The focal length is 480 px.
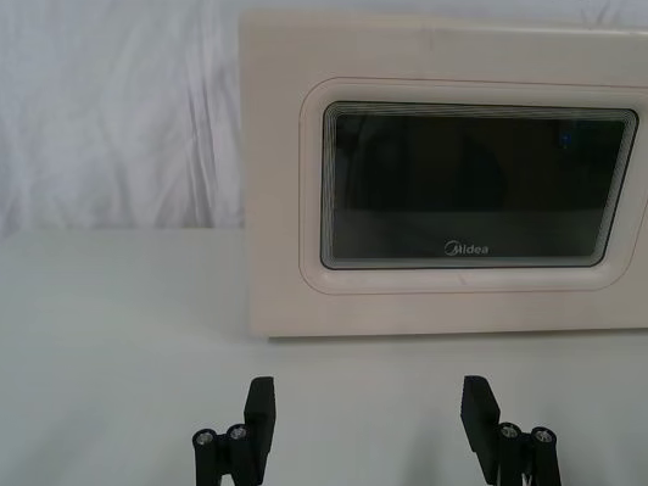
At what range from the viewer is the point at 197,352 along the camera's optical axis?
0.401 meters

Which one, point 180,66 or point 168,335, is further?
point 180,66

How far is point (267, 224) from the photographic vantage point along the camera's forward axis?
0.342m

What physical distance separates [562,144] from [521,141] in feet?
0.100

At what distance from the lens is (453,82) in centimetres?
31.1

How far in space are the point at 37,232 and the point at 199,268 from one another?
0.239 meters

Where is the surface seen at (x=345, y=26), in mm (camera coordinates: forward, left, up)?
(291, -13, 133)

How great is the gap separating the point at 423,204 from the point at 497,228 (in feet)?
0.209

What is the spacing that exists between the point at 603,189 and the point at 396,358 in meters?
0.206

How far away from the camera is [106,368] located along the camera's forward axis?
38.4 centimetres

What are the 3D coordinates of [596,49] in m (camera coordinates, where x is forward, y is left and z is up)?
(0.307, -0.181, 0.129)

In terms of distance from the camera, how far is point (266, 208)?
0.337m

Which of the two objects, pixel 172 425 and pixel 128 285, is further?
pixel 128 285

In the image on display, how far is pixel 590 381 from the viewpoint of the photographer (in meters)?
0.361

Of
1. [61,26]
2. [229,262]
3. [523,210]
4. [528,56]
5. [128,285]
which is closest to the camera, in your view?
[528,56]

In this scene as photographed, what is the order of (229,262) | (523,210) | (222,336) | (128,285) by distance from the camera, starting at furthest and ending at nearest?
(229,262) → (128,285) → (222,336) → (523,210)

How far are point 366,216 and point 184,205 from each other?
1.357 feet

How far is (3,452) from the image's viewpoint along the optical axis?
1.030ft

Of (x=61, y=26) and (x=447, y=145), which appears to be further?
(x=61, y=26)

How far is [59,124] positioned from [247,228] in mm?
443

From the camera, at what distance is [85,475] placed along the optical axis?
29.8 cm

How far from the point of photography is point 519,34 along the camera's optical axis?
0.301 meters

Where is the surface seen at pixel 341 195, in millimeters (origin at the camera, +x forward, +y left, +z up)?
(343, -13, 34)
